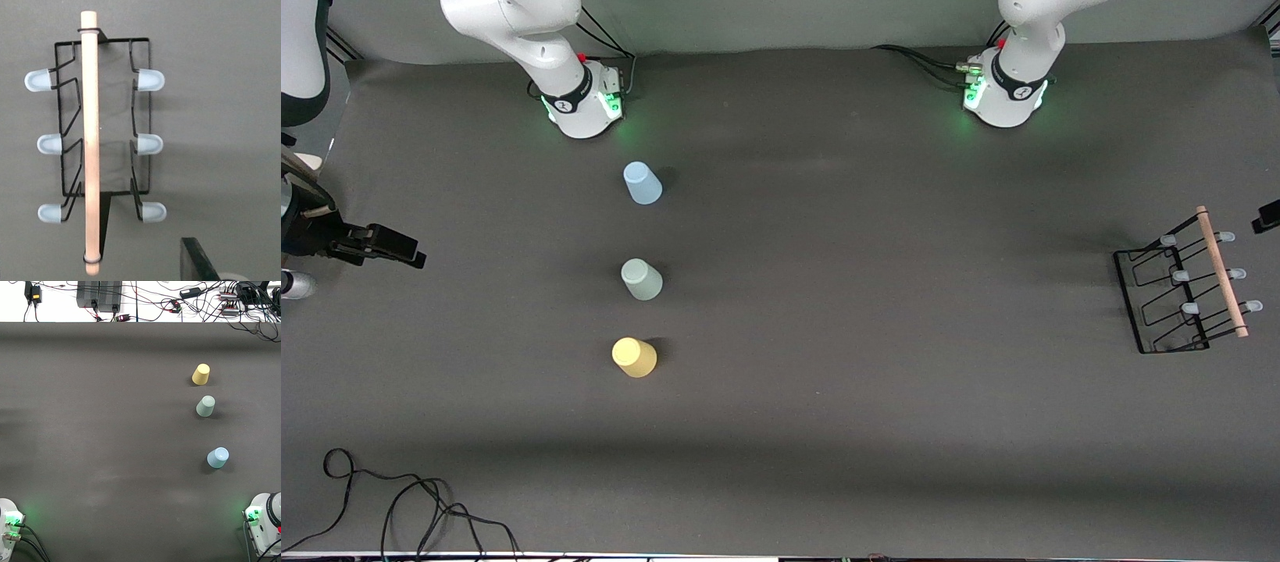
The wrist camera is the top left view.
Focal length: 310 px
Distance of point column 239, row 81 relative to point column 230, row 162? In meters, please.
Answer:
Around 0.118 meters
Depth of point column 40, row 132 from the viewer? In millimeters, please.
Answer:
Around 452 millimeters
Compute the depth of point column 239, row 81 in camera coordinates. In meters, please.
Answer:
Around 0.454 meters
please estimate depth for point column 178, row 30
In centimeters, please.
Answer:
Around 43.4 centimeters
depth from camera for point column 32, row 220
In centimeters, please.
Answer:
Around 48.0 centimeters
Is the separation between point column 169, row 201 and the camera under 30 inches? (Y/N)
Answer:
Y
